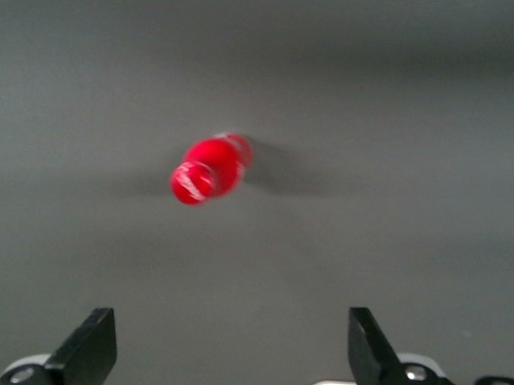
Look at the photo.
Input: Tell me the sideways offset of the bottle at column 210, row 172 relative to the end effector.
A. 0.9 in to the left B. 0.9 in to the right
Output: A
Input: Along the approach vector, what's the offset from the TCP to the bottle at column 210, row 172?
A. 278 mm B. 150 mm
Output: B
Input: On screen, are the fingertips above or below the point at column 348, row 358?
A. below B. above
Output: B
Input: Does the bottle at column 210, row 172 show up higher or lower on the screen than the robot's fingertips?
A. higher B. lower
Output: A
